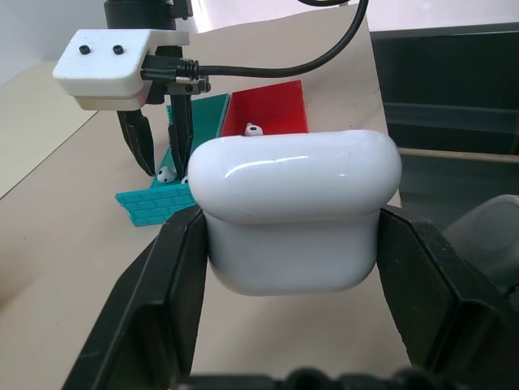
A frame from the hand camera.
Any idea how wide the white case at x=296, y=211 is?
Answer:
The white case at x=296, y=211: about 0.044 metres.
the depth at the white case at x=296, y=211?
Answer:
Maybe 0.076 metres.
